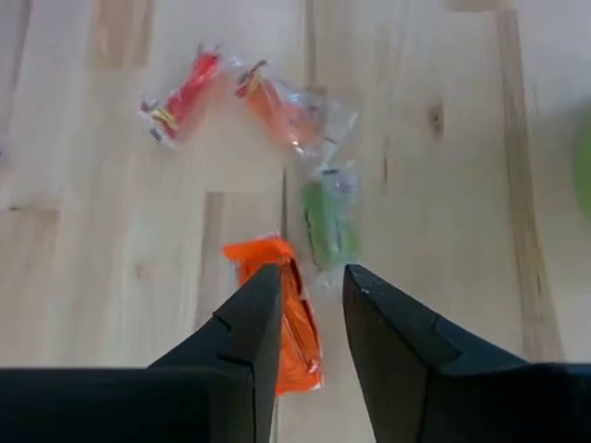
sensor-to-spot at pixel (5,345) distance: 21.6 cm
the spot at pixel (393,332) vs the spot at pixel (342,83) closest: the spot at pixel (393,332)
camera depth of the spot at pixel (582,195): 20.6 cm
